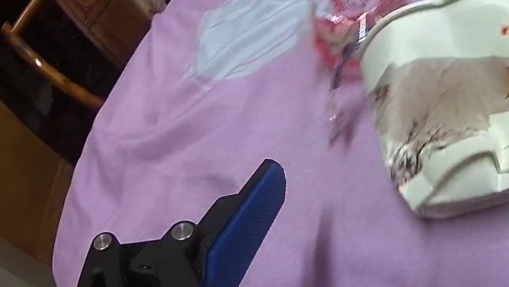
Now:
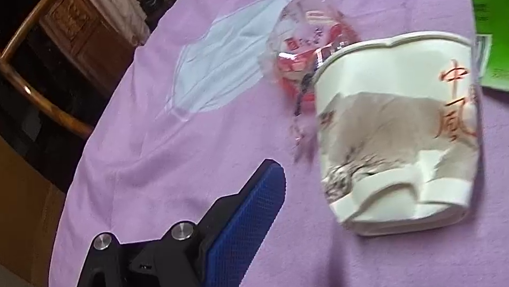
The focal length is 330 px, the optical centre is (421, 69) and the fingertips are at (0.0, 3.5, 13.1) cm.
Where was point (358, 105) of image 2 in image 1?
[416, 74]
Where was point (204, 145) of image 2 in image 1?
[229, 116]
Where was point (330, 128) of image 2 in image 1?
[387, 103]
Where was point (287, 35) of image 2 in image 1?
out of view
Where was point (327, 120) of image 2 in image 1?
[382, 95]
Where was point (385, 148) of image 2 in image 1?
[451, 117]
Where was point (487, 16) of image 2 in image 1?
out of view
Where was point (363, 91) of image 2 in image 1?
[419, 58]
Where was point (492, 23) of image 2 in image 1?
out of view
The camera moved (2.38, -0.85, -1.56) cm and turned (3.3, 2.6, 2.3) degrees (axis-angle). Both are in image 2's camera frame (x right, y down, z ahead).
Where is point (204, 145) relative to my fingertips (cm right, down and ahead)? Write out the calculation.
In image 1: (229, 116)
Lens distortion: too large to triangulate
Estimated depth ≈ 19.6 cm
Right of the camera ≈ -15.6 cm
Down from the camera ≈ 5.5 cm
Offset = (right, down, depth) - fingertips = (-15.6, 5.5, 19.6) - (0.0, 3.5, 13.1) = (-15.6, 2.0, 6.5) cm
Between the fingers? no
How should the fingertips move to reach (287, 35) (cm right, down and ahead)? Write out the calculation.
In image 1: out of view, so can't triangulate
Estimated depth ≈ 18.3 cm
Right of the camera ≈ -7.9 cm
Down from the camera ≈ -2.0 cm
Offset = (right, down, depth) - fingertips = (-7.9, -2.0, 18.3) - (0.0, 3.5, 13.1) = (-7.9, -5.5, 5.2) cm
Between the fingers? no
